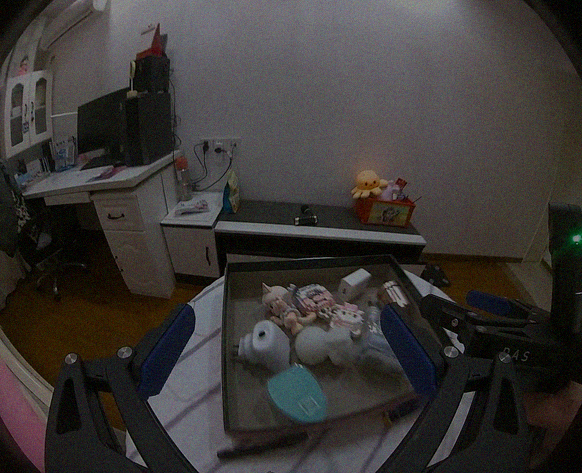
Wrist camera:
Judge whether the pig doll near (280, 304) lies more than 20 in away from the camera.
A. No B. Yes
A. No
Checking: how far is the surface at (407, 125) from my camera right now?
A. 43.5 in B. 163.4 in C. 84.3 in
A. 43.5 in
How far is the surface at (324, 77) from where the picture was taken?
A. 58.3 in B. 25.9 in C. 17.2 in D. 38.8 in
D. 38.8 in
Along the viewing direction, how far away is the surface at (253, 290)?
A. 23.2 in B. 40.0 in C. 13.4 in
C. 13.4 in
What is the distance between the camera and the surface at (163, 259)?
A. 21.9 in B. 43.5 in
B. 43.5 in
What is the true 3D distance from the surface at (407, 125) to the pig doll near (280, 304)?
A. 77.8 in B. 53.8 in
B. 53.8 in
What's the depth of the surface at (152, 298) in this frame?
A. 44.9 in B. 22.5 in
A. 44.9 in
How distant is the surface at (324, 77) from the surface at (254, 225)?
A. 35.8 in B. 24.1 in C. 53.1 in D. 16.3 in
A. 35.8 in
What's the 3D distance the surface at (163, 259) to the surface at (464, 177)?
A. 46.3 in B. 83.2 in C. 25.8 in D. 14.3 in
B. 83.2 in
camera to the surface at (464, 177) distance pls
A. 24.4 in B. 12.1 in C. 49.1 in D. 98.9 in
C. 49.1 in
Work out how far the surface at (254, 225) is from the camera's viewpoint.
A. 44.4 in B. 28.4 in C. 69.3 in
A. 44.4 in
